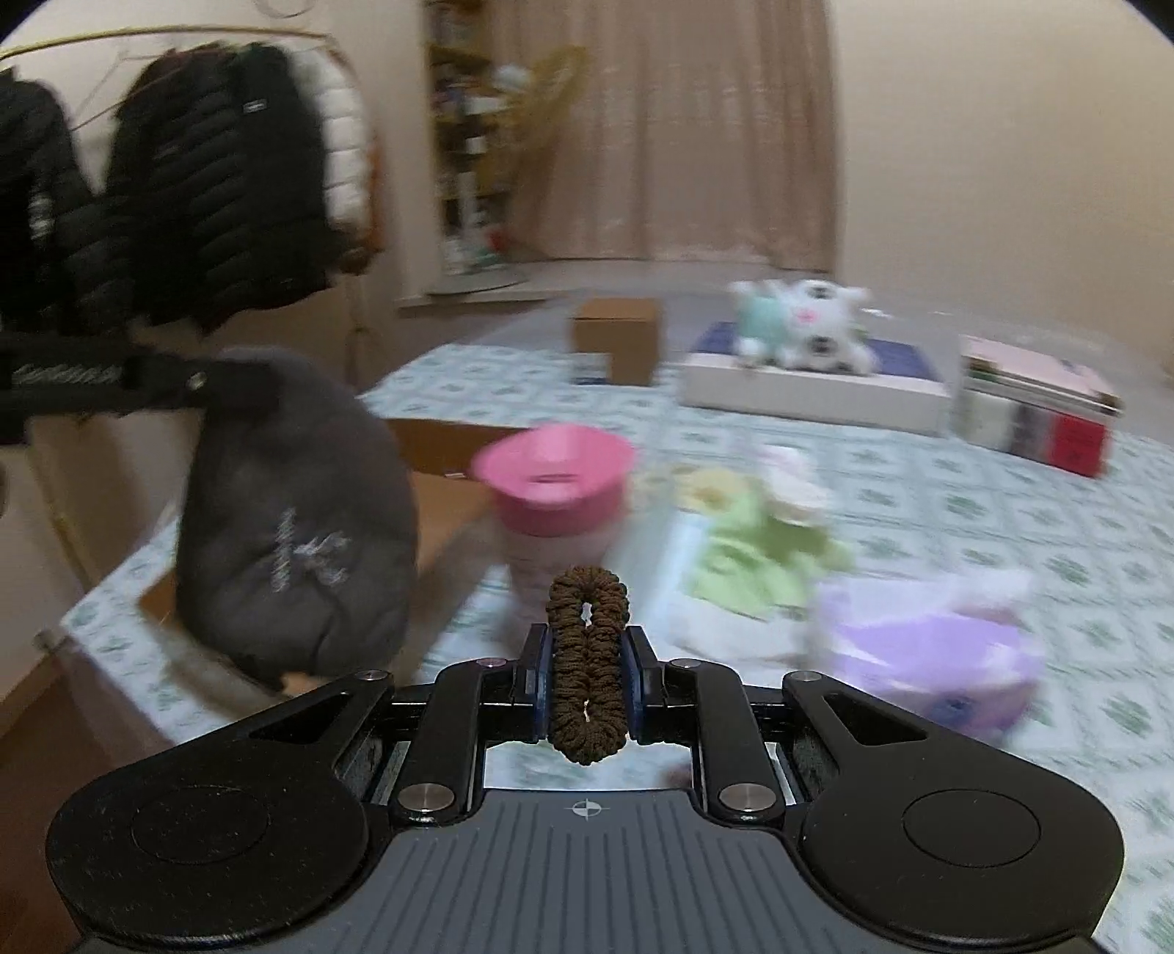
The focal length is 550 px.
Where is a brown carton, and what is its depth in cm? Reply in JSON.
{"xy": [613, 332], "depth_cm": 76.3}
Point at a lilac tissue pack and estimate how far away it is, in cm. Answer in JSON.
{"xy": [968, 674], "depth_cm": 22.7}
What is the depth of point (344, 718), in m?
0.07
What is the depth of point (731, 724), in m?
0.07
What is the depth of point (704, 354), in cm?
73.3
